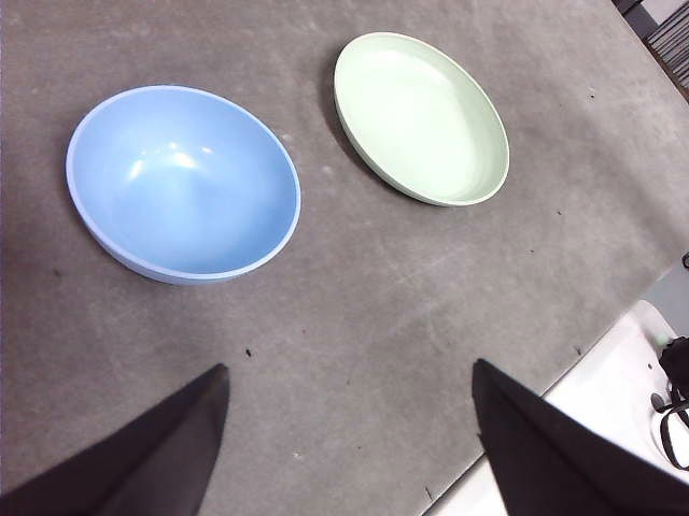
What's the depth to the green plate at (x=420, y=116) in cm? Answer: Roughly 50.3 cm
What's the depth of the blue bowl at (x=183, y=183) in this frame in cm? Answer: Roughly 34.0 cm
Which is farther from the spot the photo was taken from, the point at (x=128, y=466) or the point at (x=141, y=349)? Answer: The point at (x=141, y=349)
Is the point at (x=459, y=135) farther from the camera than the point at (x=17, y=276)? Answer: Yes
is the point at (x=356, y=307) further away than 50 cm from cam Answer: No
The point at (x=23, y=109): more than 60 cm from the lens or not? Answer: No
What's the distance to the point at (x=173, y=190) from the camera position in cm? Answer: Roughly 33.4 cm
